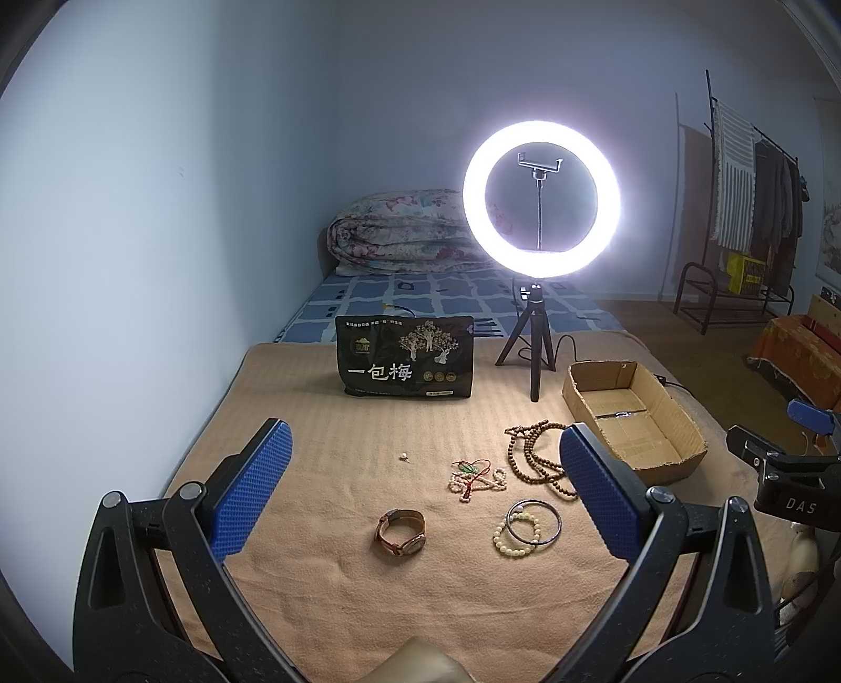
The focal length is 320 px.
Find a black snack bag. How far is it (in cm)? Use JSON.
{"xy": [406, 361], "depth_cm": 55.3}
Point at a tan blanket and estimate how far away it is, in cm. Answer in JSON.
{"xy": [326, 588], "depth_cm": 25.5}
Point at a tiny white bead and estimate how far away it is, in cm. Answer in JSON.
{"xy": [403, 456], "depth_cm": 44.1}
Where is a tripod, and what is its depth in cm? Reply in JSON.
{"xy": [535, 342], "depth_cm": 55.5}
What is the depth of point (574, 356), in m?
0.680
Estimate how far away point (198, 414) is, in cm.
47.2
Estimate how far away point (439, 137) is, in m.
1.461
